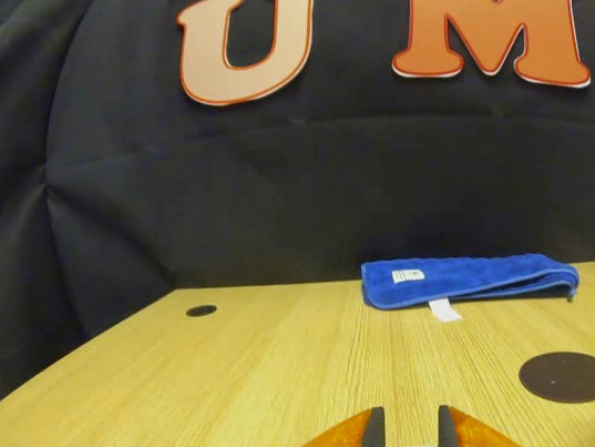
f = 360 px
Q: Camera distance of the spot at pixel (502, 191) in cm?
A: 54.2 cm.
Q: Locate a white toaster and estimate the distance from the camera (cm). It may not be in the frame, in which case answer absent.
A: absent
Q: What's the depth of the wooden table at (275, 357) in this frame in cm? It may not be in the frame, in which case answer absent.
A: 39.9 cm.
